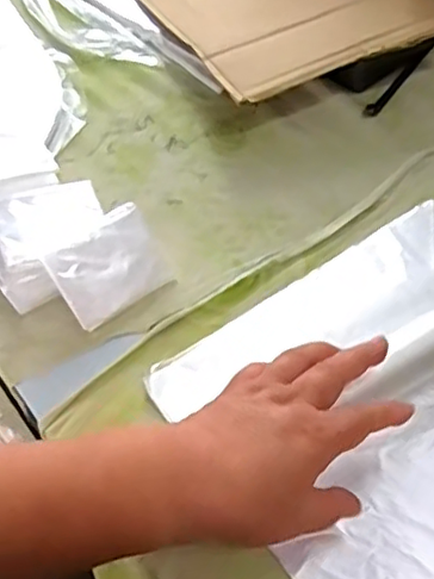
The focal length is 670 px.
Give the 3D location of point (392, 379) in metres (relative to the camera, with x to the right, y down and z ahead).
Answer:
(0.123, 0.063, 0.460)

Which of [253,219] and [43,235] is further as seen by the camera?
[253,219]

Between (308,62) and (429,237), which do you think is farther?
(308,62)

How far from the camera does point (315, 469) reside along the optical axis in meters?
0.363

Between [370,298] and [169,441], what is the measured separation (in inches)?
9.91

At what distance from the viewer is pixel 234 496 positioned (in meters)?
0.335

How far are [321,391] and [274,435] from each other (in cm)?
5.1

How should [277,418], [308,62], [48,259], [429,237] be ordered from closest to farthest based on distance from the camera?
[277,418]
[48,259]
[429,237]
[308,62]

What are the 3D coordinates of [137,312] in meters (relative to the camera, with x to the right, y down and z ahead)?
(-0.062, 0.019, 0.538)

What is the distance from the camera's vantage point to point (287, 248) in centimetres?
57.0

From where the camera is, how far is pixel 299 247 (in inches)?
22.45

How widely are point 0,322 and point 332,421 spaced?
11.39 inches

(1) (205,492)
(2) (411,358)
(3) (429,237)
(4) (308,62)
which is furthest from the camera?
(4) (308,62)

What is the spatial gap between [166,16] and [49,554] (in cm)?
59.7

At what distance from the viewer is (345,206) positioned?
0.595 m

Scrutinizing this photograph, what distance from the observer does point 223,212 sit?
60.0cm

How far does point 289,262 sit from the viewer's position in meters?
0.562

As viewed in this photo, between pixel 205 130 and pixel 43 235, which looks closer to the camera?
pixel 43 235

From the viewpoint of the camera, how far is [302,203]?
599 mm

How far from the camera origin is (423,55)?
2.372 ft

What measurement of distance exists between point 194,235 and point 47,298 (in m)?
0.133

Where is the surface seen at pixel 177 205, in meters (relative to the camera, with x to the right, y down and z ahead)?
(-0.035, -0.073, 0.608)

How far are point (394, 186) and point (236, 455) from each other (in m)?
0.353
